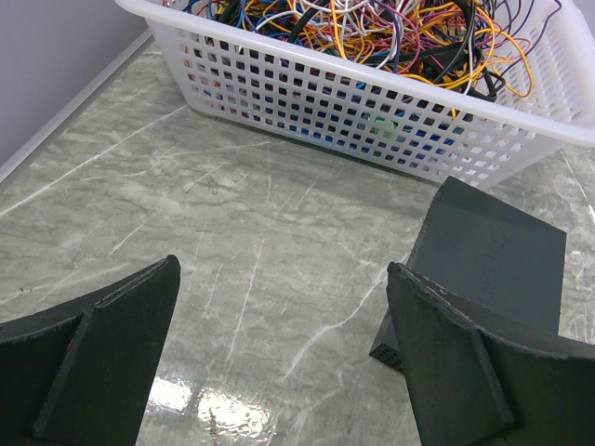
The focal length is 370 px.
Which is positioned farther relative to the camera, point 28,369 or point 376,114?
point 376,114

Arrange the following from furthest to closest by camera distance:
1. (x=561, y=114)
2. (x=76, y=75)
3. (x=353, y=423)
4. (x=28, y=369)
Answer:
1. (x=76, y=75)
2. (x=561, y=114)
3. (x=353, y=423)
4. (x=28, y=369)

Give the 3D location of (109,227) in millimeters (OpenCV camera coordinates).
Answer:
(-130, 1, 251)

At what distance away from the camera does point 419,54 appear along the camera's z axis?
0.259 m

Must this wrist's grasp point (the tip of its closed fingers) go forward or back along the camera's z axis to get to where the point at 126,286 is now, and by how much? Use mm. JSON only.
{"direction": "back", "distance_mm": 41}

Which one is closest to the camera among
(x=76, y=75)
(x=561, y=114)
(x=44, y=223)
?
(x=44, y=223)

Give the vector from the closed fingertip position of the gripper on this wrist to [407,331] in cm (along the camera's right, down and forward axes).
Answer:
(4.3, 1.8, -2.8)

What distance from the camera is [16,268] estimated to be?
22.5cm

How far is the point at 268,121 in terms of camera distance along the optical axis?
0.306m

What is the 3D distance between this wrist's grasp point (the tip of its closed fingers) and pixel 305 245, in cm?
11.8

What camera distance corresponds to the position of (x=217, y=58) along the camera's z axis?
25.0 cm

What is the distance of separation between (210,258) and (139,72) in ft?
0.716

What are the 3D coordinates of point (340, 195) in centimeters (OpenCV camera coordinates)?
(3.6, -2.4, 29.8)

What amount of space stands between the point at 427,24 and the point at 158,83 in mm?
243

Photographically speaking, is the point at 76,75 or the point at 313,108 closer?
the point at 313,108

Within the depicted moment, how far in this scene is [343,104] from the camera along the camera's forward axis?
256mm

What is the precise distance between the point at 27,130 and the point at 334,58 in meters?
0.269

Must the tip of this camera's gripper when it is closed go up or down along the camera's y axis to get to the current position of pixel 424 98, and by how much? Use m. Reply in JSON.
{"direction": "up", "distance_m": 0.094}

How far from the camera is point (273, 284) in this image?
245mm

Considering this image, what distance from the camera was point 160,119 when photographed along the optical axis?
1.039 ft

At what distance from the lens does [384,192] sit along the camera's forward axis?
12.08 inches

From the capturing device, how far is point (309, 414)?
0.667 feet

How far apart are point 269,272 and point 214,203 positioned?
70 mm

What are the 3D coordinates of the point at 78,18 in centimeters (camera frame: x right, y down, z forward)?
(-20.4, -19.5, 33.8)

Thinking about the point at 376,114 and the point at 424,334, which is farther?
the point at 376,114

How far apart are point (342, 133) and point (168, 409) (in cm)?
22.5

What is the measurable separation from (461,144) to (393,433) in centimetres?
19.5
